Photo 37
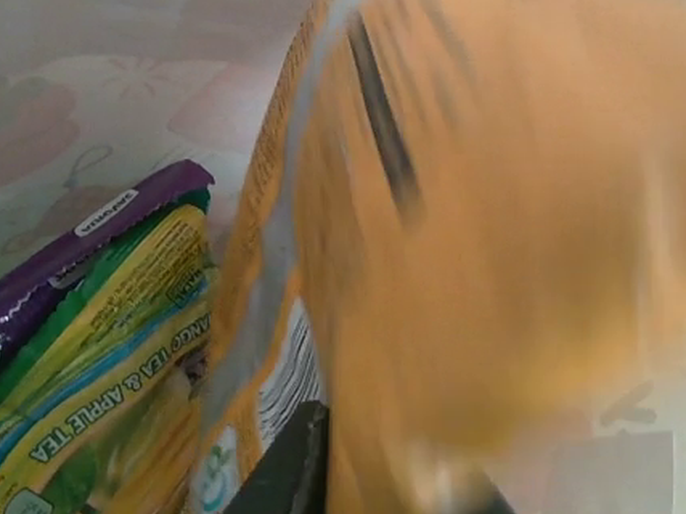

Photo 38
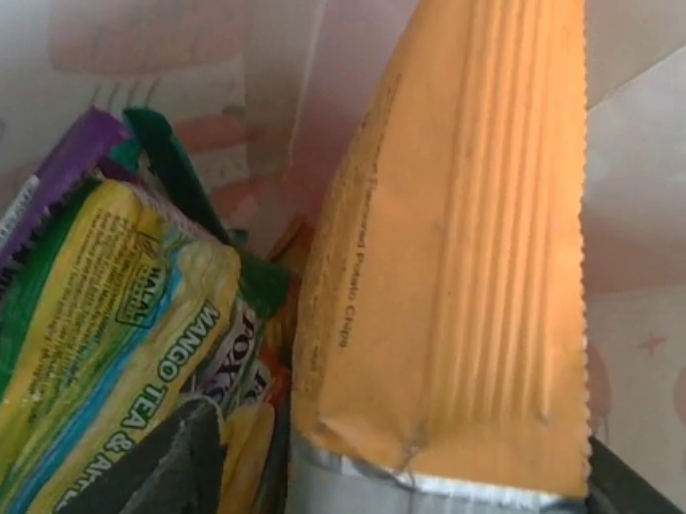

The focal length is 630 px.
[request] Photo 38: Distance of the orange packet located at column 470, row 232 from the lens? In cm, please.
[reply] 6.7
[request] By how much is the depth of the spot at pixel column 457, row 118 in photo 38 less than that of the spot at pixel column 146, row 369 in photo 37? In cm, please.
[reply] 13.2
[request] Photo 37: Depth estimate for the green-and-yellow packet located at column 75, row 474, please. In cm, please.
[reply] 19.1
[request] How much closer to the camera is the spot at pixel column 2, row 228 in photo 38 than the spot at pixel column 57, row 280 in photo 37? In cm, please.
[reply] 5.3
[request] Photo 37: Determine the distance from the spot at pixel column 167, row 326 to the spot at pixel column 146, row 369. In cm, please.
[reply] 1.4
